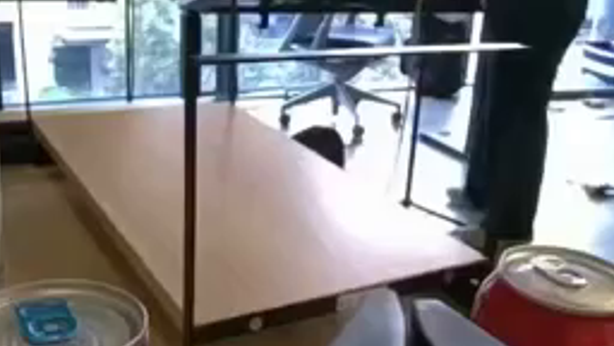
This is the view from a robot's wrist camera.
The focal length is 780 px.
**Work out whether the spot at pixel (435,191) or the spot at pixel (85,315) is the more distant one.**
The spot at pixel (435,191) is farther.

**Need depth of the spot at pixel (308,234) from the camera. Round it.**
Depth: 50 cm.

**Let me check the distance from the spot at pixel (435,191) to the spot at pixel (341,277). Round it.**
Approximately 283 cm.

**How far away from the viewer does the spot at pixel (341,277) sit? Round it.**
That's 45 cm.

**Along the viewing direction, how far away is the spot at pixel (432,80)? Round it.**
The spot at pixel (432,80) sits about 399 cm away.

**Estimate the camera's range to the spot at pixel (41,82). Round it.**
Close to 359 cm.

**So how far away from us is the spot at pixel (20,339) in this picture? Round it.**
Approximately 21 cm.

